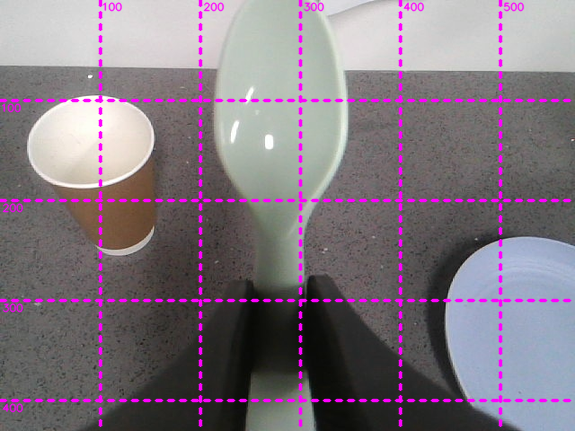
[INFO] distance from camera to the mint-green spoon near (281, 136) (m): 0.127
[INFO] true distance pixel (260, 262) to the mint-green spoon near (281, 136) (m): 0.036
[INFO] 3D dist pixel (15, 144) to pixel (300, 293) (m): 0.470
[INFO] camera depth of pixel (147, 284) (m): 0.406
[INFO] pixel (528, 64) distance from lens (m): 0.621
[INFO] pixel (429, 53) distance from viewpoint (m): 0.599
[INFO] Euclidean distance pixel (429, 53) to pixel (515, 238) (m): 0.278
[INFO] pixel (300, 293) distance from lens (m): 0.115
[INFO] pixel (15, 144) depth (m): 0.479
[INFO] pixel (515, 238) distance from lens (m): 0.446
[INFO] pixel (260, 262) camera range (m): 0.117
